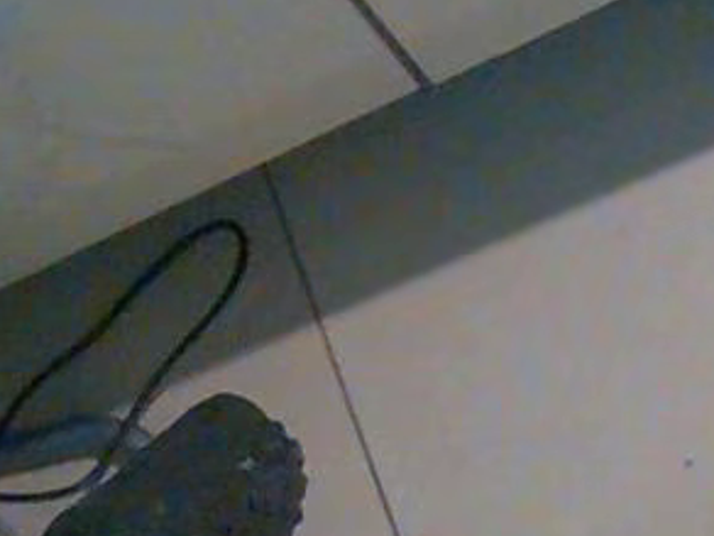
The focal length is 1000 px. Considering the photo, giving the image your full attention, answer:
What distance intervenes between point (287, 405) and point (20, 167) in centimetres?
25.9

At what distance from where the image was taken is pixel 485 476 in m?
0.68

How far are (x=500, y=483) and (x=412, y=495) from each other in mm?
66

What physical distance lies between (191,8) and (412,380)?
1.048 ft

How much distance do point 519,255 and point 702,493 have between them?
0.676ft

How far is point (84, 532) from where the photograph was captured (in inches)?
3.01

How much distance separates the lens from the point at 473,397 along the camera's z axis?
0.69 meters

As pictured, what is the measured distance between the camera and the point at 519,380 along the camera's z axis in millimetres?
680

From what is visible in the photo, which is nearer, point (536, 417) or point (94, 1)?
point (94, 1)

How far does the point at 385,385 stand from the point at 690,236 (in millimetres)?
240

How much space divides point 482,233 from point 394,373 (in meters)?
0.12

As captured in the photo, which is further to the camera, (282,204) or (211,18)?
(282,204)

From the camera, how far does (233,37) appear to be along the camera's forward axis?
0.52m

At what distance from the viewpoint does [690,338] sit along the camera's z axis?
0.64 meters

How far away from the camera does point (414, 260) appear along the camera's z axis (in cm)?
71.6

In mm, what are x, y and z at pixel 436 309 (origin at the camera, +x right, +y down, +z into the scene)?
(57, 31, 709)

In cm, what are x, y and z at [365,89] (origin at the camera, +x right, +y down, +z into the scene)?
(0.7, -10.6, 61.6)

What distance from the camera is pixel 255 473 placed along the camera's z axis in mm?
91

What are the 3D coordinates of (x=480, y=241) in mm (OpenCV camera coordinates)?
(87, -18, 698)

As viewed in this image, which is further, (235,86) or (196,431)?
(235,86)

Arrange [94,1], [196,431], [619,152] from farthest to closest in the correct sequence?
[619,152]
[94,1]
[196,431]

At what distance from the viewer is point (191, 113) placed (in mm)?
582

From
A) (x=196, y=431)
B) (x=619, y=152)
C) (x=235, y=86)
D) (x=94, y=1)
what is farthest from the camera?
(x=619, y=152)
